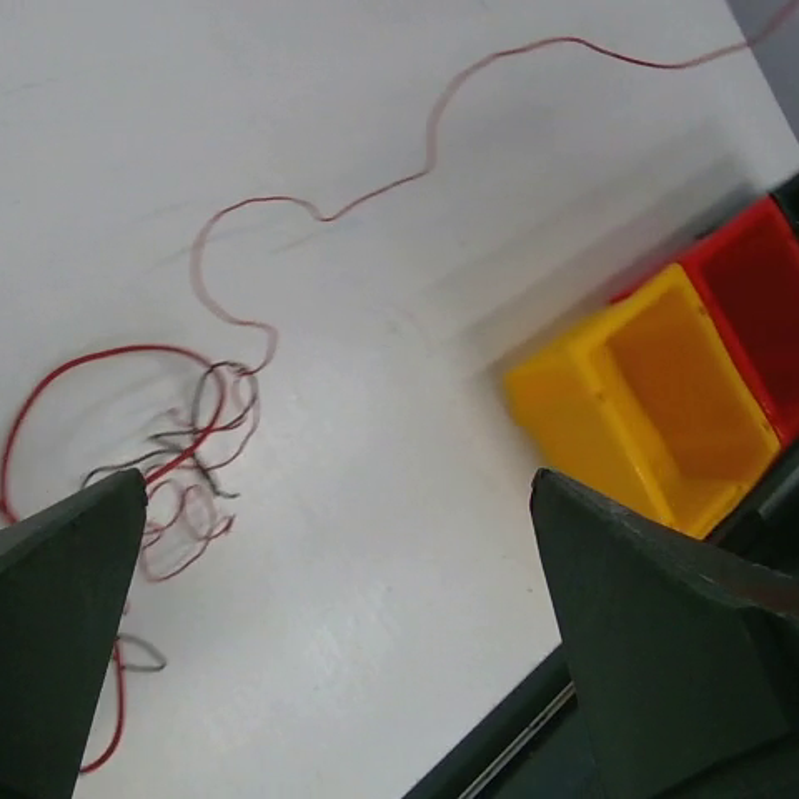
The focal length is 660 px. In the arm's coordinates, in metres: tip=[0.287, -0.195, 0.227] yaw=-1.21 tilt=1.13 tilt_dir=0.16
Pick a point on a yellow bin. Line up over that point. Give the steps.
Yellow bin: pixel (636, 406)
Where the gripper would land: (177, 517)
Error right in the image ≈ 0.329 m
Error up in the image ≈ 0.087 m
Image right, in the arm's axes = (cos(yaw), sin(yaw)) = (cos(-1.21), sin(-1.21)) = (0.353, -0.936)
Image up, in the arm's axes = (-sin(yaw), cos(yaw)) = (0.936, 0.353)
Move = error right × image right + error up × image up = 0.329 × (0.353, -0.936) + 0.087 × (0.936, 0.353) = (0.198, -0.277) m
New position = tip + move = (0.287, -0.195) + (0.198, -0.277) = (0.485, -0.472) m
Distance to move = √(0.198² + (-0.277)²) = 0.340 m
Lined up before moving (within 0.02 m)? 0.340 ≥ 0.02, so no
